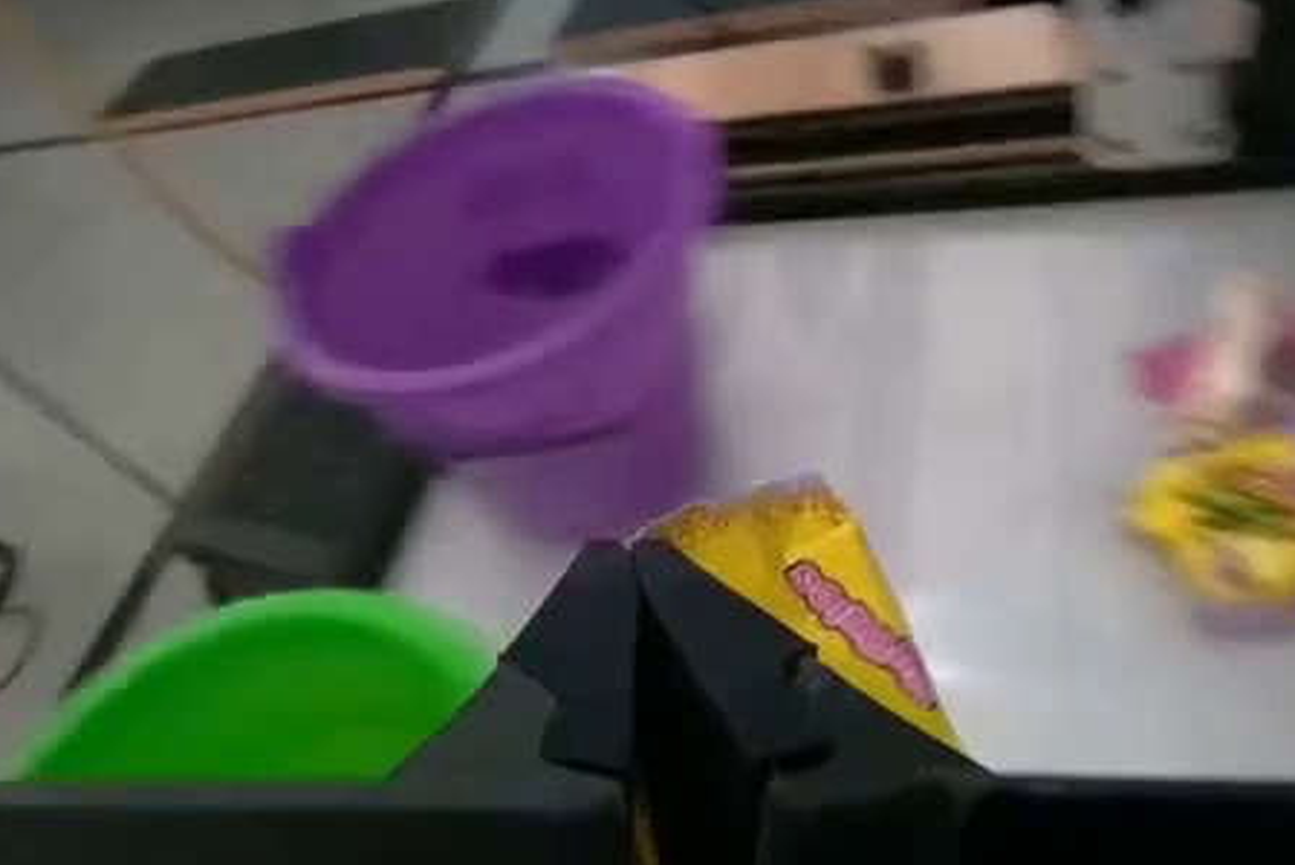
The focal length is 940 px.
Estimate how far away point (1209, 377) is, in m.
0.323
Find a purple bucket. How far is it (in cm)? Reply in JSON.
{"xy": [498, 293], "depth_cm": 43.2}
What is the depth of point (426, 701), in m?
0.239
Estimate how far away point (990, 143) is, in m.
0.439
